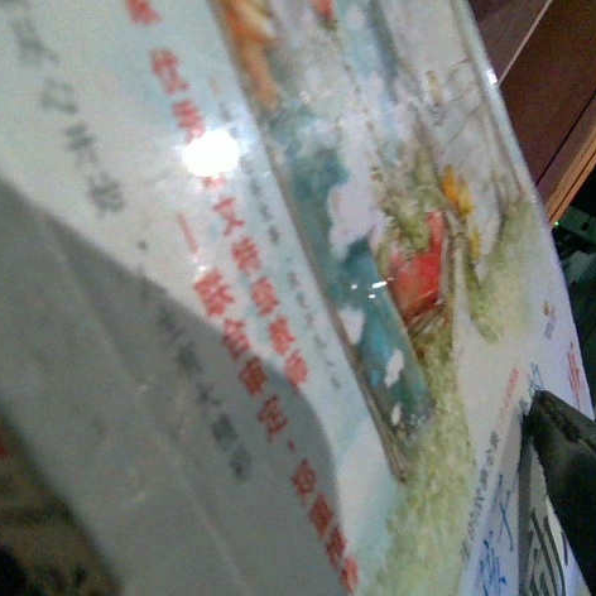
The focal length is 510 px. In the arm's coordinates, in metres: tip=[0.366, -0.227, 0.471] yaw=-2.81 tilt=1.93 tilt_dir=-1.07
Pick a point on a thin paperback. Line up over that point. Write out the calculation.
Thin paperback: pixel (283, 243)
Going straight down, the gripper lands at: (350, 406)
Gap right in the picture: about -0.025 m
Gap up in the picture: about -0.036 m (measured parallel to the ground, though from here the point appears above the landing spot)
Picture right, in the arm's axes = (cos(yaw), sin(yaw)) = (cos(-2.81), sin(-2.81)) = (-0.946, -0.326)
Picture up, in the arm's axes = (-sin(yaw), cos(yaw)) = (0.326, -0.946)
Move = gap right * picture right + gap up * picture up = -0.025 * (-0.946, -0.326) + (-0.036) * (0.326, -0.946) = (0.012, 0.042) m
New position = tip + move = (0.366, -0.227) + (0.012, 0.042) = (0.378, -0.185) m
Distance to move = sqrt(0.012^2 + 0.042^2) = 0.044 m
Lined up already (within 0.02 m)? 0.044 >= 0.02, so no
